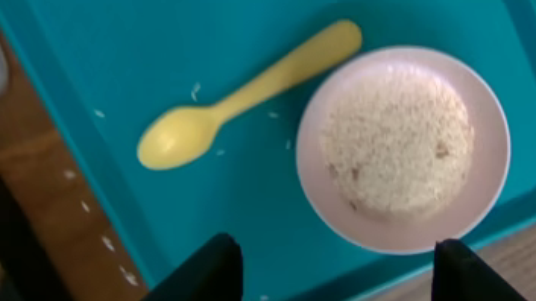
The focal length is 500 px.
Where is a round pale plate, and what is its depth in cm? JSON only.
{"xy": [400, 239], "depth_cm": 29.4}
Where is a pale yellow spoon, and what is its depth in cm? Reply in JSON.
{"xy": [176, 140], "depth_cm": 30.6}
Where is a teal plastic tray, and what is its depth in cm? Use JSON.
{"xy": [146, 11], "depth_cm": 31.2}
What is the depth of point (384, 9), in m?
0.310
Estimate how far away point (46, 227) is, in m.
0.338
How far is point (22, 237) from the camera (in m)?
0.325
